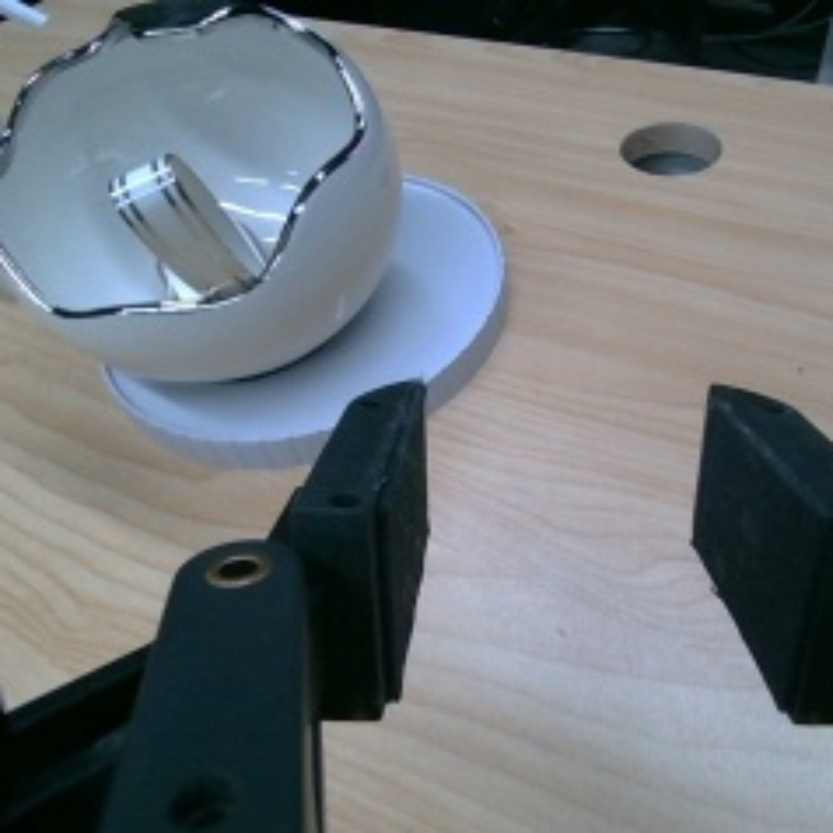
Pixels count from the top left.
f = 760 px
Q1. How long is the small shiny cylinder at (183,225) physically? A rough figure will do. Tell me briefly.
A1. About 0.04 metres, I think.

Q2. Would the small shiny cylinder at (183,225) make it through a 0.01 metres-wide passage?
A2. no

Q3. How far back from the lens is the white stand at (439,299)? A rough figure will do. Tell me briefly.
A3. It's roughly 0.30 metres from the lens.

Q4. depth from camera for the small shiny cylinder at (183,225)
A rough figure will do. Tell me briefly.
A4. I'd estimate 0.20 metres.

Q5. How far off is the small shiny cylinder at (183,225) from the white stand at (439,299)? A rough figure will do. Tell me briefly.
A5. Straight line: 0.12 metres.

